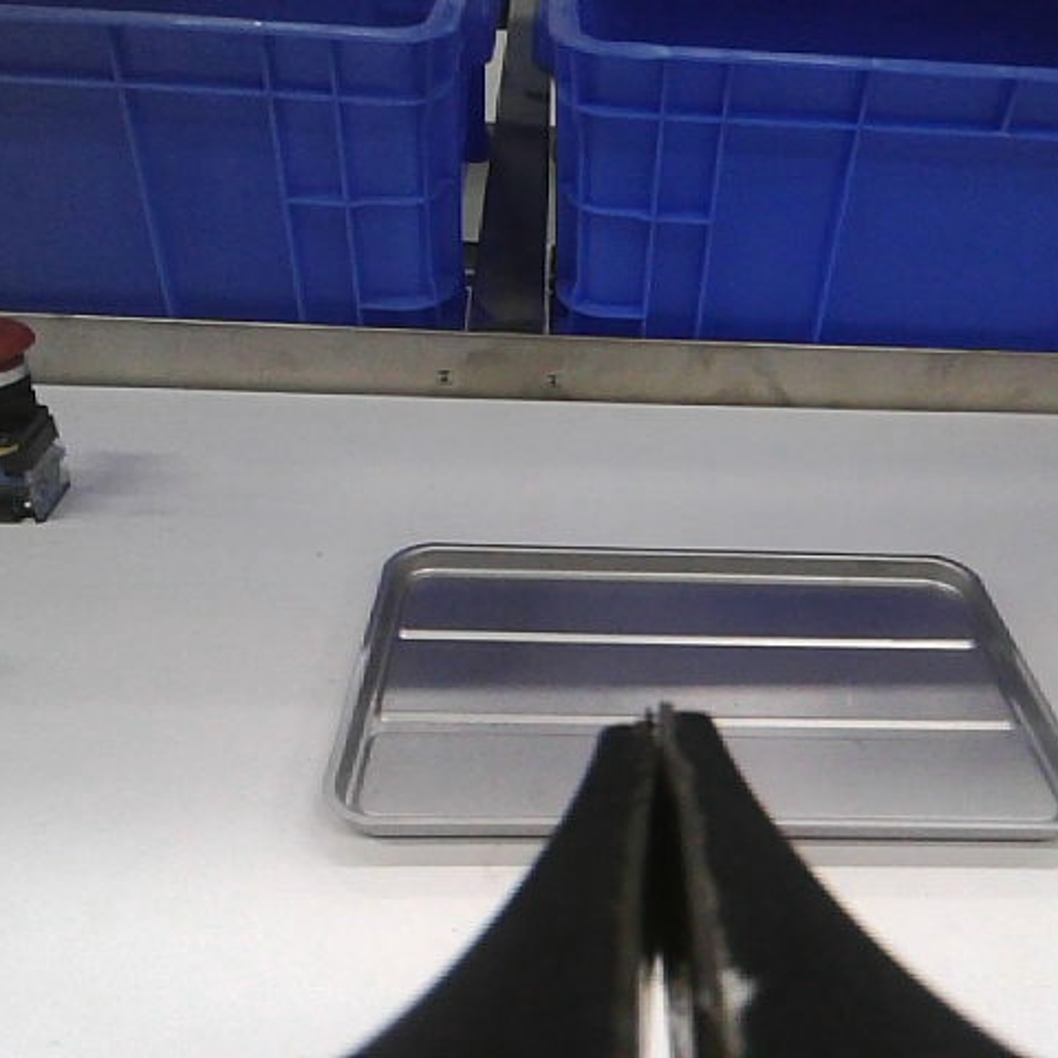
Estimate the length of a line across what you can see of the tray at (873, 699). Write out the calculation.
Real span ≈ 23.8 cm
Opposite edges: (354, 690), (1039, 694)
Apparent span = √((1039 − 354)² + (694 − 690)²) = 685 px
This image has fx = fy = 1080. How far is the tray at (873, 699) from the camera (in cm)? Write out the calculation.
Distance = focal length × real span / apparent span = 1080 × 23.8 / 685 = 37.5 cm
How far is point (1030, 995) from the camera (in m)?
0.292
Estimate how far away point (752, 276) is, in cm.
56.1
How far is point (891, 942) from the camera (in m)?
0.305
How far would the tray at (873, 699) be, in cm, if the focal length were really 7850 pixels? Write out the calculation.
Distance = focal length × real span / apparent span = 7850 × 23.8 / 685 = 272.7 cm
